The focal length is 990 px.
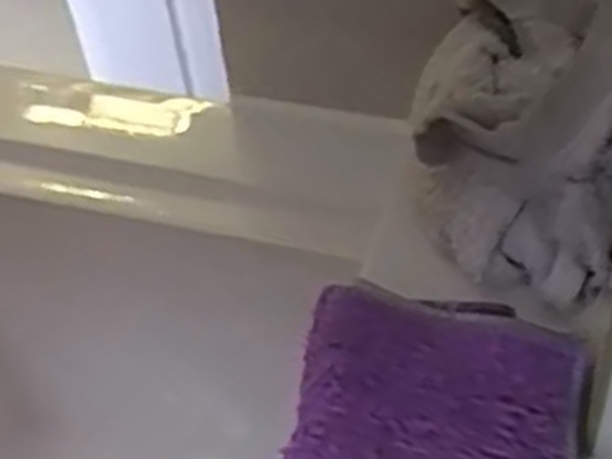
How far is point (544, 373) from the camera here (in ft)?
1.12

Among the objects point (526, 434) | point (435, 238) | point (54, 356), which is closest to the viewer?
point (526, 434)

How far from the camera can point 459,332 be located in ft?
1.17

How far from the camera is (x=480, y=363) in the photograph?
34.3cm

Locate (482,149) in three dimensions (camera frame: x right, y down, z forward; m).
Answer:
(0.067, -0.030, 0.370)

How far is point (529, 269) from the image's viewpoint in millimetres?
387

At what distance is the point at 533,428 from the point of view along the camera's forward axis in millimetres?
326

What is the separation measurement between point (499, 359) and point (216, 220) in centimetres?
21.1

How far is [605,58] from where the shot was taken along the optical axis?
13.73 inches

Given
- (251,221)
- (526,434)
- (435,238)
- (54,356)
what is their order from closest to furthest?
(526,434)
(435,238)
(251,221)
(54,356)

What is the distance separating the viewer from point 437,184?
0.39 metres

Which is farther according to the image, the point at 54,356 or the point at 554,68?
the point at 54,356

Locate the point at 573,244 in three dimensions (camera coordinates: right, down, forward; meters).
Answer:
(0.102, 0.006, 0.367)

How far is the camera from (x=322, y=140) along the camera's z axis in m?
0.54

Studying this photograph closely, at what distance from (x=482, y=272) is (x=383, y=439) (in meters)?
0.09

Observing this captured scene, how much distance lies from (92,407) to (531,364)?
0.39m

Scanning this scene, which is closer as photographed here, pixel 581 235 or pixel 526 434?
pixel 526 434

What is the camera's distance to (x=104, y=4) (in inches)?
37.43

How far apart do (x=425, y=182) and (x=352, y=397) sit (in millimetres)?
106

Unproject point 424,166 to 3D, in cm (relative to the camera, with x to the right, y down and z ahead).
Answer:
(4.7, -2.5, 39.3)

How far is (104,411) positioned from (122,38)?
17.30 inches

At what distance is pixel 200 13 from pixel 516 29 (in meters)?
0.59
